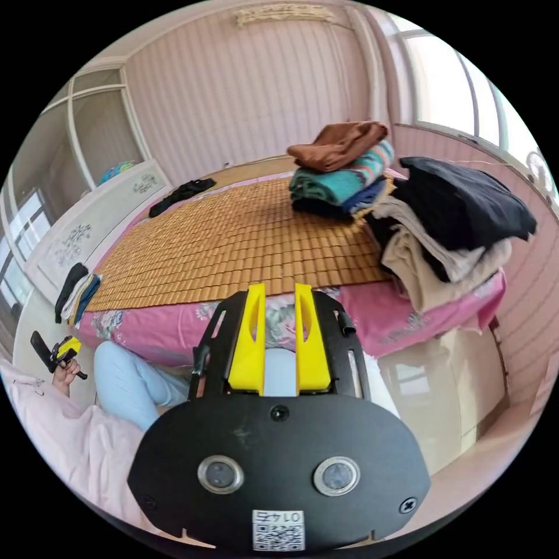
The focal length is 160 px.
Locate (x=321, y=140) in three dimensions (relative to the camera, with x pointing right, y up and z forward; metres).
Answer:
(0.176, 0.576, 0.491)

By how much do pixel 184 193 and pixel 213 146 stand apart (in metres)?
0.96

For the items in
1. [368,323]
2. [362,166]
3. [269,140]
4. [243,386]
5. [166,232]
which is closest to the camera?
[243,386]

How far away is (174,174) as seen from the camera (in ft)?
5.65

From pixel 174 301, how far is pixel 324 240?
48.2cm

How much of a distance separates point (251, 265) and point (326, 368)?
42.2 centimetres

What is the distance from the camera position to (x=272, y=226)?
57.2 centimetres

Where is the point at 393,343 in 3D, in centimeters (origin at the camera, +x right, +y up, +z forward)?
(28.4, -14.3, 32.9)

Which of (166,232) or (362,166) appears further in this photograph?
(166,232)

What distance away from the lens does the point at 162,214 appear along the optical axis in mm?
1105

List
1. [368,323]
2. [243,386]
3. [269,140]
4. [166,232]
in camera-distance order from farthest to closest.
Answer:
[269,140]
[166,232]
[368,323]
[243,386]

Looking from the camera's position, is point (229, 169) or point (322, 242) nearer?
point (322, 242)

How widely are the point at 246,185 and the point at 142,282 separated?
0.88 meters

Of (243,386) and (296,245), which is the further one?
(296,245)

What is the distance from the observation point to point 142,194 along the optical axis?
138.2 cm

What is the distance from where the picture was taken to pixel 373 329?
307mm

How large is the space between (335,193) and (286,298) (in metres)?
0.31

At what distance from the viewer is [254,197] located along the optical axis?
2.639 ft

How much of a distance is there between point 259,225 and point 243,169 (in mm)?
1306

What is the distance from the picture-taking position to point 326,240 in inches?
18.02

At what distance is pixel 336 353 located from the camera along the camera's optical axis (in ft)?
0.22

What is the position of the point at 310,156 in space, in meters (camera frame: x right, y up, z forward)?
(0.105, 0.409, 0.425)

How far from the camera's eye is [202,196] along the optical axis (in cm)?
109.2
